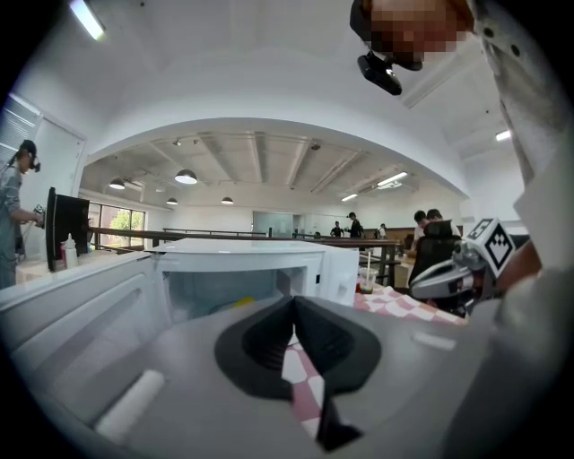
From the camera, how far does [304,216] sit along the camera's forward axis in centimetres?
473.5

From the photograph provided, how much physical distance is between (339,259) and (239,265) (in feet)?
0.697

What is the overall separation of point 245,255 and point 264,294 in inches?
12.64

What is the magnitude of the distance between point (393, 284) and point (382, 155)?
5.424 feet

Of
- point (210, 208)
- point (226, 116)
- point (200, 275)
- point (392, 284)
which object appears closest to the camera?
point (200, 275)

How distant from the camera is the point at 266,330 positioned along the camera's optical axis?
0.071m

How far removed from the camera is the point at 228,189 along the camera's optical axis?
14.728 feet

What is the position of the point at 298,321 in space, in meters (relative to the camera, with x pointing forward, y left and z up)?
(0.098, -0.007, -0.074)

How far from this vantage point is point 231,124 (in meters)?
1.129

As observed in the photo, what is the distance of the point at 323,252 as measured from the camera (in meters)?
0.306

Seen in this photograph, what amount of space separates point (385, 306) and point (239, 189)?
4946 millimetres

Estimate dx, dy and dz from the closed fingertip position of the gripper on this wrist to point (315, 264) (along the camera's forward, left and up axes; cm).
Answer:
(18.9, -5.1, -2.4)

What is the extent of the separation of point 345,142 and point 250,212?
3828 millimetres

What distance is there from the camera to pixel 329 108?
118.2cm

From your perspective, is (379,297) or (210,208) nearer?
(379,297)

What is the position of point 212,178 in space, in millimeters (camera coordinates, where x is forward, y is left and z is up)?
(4272, 2735, 1824)

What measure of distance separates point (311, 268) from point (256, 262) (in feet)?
0.417

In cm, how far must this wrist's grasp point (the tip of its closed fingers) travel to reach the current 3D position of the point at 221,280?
42.4

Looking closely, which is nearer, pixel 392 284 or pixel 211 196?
pixel 392 284

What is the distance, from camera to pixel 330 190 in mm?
4917

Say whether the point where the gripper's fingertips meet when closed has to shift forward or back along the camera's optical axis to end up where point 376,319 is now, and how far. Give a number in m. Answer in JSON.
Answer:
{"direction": "back", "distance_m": 0.051}

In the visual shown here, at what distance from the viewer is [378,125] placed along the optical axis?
130.6 centimetres

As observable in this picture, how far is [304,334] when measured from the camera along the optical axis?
9.0 cm

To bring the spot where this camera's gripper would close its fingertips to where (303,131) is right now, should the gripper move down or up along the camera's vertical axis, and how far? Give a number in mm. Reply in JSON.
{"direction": "up", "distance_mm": 1121}

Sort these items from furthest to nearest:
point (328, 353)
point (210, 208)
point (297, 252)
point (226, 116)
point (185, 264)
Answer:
point (210, 208) > point (226, 116) > point (297, 252) > point (185, 264) > point (328, 353)

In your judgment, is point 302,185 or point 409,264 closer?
point 409,264

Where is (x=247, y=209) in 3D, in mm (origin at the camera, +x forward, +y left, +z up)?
(4584, 1468, 725)
